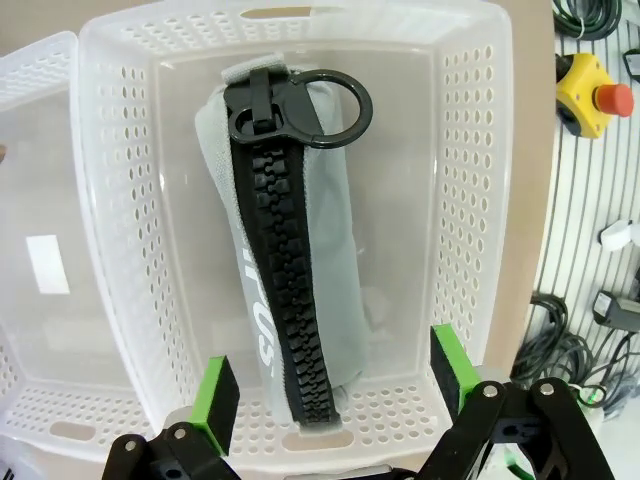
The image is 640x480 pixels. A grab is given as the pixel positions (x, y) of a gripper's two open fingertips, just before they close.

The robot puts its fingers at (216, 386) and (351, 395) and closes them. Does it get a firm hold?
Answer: No

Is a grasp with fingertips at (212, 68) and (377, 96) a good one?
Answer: No

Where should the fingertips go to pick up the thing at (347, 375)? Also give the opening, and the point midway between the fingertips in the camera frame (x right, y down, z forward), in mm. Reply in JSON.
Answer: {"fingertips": [[223, 274], [363, 281]], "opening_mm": 71, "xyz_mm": [-14, 16, 181]}

